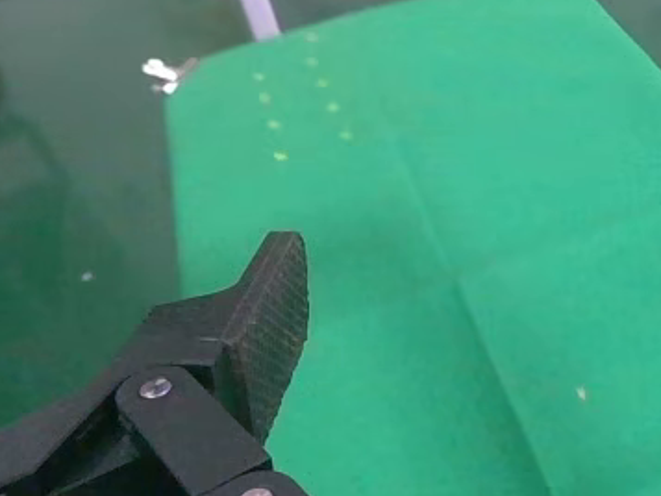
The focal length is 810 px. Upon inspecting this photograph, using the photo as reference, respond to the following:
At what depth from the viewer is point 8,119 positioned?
8.350 ft

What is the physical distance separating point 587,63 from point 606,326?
15.93 inches

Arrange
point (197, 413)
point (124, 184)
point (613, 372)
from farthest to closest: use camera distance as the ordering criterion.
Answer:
1. point (124, 184)
2. point (613, 372)
3. point (197, 413)

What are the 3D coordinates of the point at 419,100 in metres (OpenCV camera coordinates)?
(0.113, -0.185, 1.011)

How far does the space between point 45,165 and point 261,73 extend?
1306 millimetres

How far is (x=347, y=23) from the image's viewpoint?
3.929 feet

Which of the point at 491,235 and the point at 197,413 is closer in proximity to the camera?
the point at 197,413

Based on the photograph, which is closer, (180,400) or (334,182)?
(180,400)

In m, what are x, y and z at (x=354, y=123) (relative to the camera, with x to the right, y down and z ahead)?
(0.033, -0.156, 1.024)

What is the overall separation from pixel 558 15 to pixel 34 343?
1300mm

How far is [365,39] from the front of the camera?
115.1cm

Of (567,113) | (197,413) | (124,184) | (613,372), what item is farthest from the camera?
(124,184)

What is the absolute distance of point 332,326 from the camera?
2.643 feet

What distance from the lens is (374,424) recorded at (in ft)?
2.340

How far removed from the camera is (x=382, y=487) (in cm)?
66.9

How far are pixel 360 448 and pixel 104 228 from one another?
1.461 m

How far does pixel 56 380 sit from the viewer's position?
174.8 centimetres

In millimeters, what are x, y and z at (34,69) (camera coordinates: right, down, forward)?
(-888, -558, 2736)

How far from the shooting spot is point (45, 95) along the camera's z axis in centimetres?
259.7

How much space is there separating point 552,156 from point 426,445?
36.3 cm

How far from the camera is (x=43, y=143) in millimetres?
2400

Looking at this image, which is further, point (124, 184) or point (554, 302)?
point (124, 184)

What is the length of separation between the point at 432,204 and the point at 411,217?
27 millimetres
